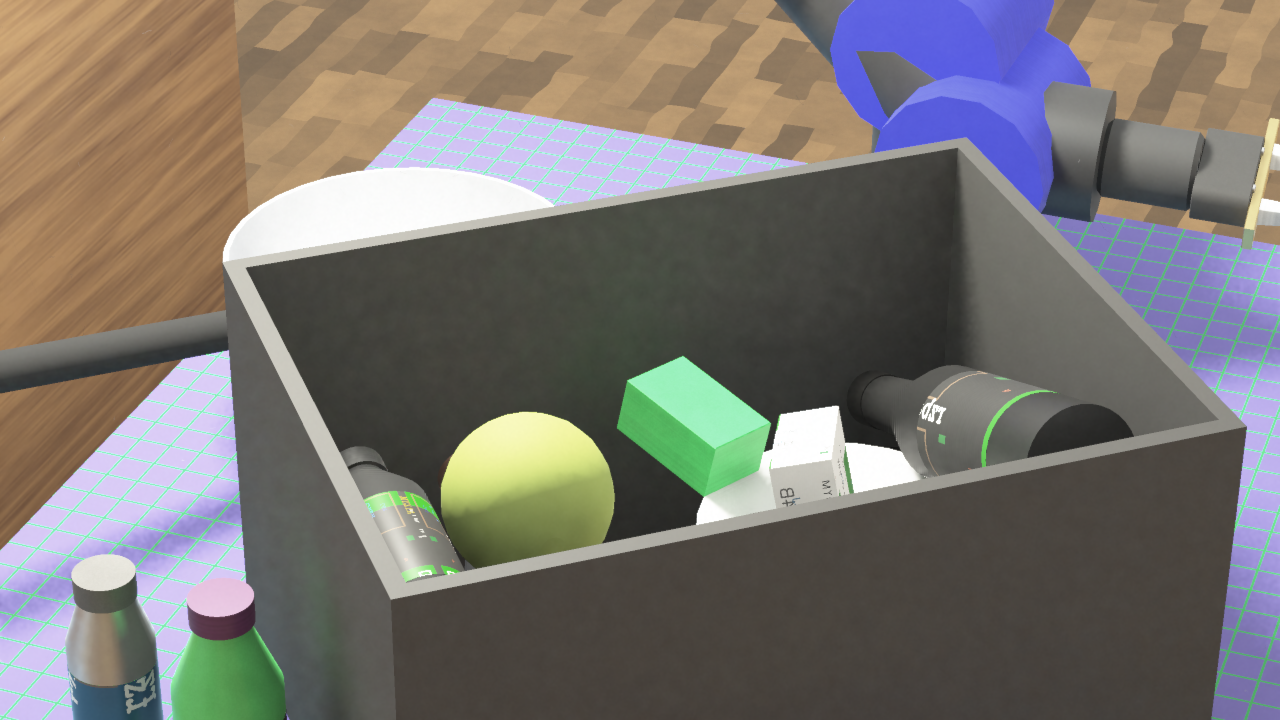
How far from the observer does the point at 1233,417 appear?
1.43m

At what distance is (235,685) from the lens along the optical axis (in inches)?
55.82

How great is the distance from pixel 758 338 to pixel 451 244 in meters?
0.19

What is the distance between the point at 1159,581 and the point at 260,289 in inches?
18.00

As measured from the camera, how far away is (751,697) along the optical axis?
140.7 centimetres

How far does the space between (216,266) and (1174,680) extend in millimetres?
991

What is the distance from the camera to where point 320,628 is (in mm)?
1474

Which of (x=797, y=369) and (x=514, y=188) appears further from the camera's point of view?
(x=514, y=188)

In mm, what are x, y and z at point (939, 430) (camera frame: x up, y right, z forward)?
(-34, 146, 1550)

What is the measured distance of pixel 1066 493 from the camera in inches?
55.53

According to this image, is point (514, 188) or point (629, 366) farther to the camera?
point (514, 188)

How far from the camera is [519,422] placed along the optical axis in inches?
57.28

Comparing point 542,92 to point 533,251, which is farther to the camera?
point 542,92

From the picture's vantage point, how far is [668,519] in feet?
5.63

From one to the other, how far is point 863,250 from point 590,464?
0.921 feet

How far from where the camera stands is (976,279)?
1666 mm

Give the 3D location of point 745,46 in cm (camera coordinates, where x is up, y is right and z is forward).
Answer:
(41.4, 13.9, 418.3)

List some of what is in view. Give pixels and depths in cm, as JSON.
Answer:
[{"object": "bottle", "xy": [111, 645], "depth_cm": 149.2}]
